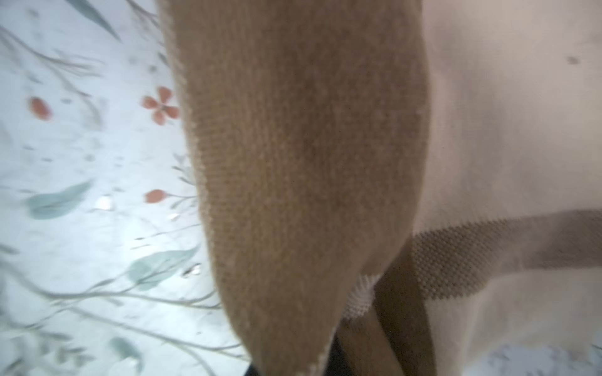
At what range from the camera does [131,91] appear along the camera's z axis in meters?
0.086

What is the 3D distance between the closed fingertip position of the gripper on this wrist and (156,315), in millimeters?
67

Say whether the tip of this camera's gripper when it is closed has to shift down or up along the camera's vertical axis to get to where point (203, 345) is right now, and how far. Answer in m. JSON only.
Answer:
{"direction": "down", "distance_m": 0.023}

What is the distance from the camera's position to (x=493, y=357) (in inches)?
5.92

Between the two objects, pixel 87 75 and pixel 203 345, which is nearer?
pixel 87 75

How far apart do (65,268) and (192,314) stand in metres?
0.055

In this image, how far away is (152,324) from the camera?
0.097m

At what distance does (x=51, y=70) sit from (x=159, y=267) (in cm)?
8.3

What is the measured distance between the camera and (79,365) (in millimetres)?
93

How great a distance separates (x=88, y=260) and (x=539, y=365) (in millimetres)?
303

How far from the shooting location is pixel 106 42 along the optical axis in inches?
3.26

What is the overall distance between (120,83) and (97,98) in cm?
1.0

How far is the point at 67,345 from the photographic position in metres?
0.091

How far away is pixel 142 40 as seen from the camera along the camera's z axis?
85 millimetres

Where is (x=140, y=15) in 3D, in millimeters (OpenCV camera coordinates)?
(-64, -64, 84)

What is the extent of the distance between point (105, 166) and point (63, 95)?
2.8 centimetres

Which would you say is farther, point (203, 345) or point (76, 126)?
point (203, 345)

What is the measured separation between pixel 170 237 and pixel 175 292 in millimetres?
25

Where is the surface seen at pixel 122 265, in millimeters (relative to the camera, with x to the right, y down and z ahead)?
(-77, 33, 92)

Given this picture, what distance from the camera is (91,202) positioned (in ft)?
0.286

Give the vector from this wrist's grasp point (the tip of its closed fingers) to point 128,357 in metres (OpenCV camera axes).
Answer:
(-0.079, 0.024, 0.002)

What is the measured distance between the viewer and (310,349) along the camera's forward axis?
0.064 metres

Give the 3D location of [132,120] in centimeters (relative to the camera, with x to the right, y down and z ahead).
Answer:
(-6.9, -2.5, 8.7)
